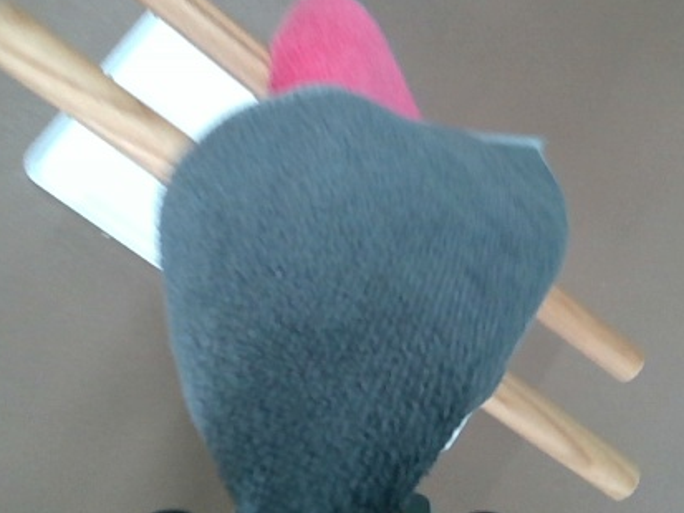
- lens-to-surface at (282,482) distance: 4.0 inches
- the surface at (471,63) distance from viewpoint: 13.0 inches
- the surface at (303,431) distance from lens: 4.1 inches
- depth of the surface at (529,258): 4.9 inches
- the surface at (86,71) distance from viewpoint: 6.5 inches
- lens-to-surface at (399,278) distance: 4.5 inches
